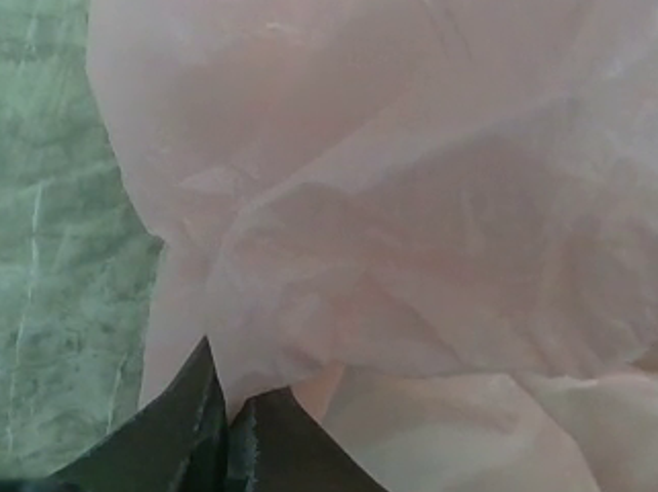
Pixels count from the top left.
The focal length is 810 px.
* **the spot at pixel (x=460, y=234) distance to camera:** 17.7 centimetres
* **the spot at pixel (x=169, y=142) observed depth:** 18.5 centimetres
* **the spot at pixel (x=392, y=259) range from camera:** 17.5 centimetres
